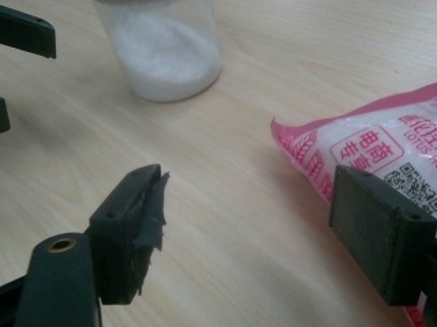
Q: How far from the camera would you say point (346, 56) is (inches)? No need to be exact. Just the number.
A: 9
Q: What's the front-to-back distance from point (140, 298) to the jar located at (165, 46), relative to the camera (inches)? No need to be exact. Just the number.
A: 2
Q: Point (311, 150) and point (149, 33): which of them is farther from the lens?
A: point (149, 33)
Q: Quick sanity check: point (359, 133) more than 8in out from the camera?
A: no
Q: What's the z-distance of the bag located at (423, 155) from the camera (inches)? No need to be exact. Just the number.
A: 4
